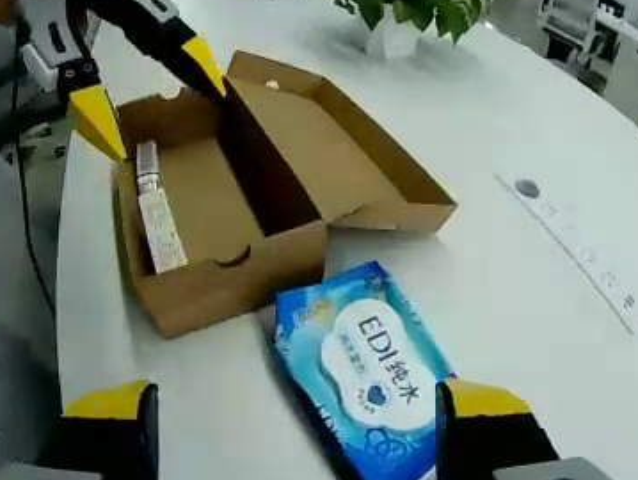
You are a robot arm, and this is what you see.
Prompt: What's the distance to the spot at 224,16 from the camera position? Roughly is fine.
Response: 93 centimetres.

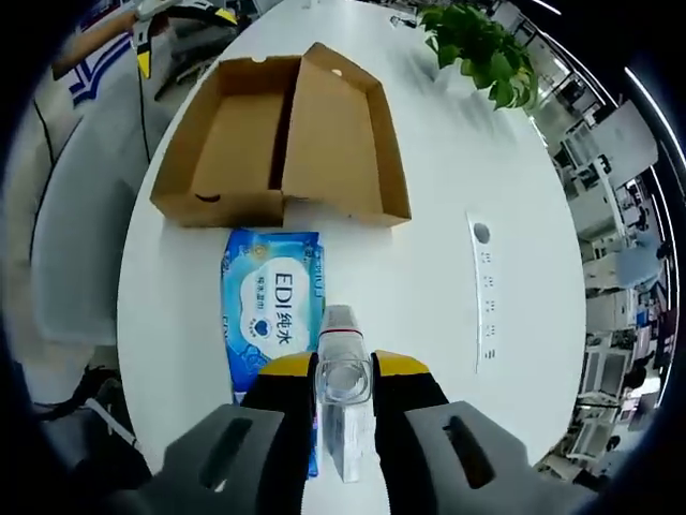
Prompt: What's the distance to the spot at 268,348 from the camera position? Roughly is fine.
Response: 21 centimetres.

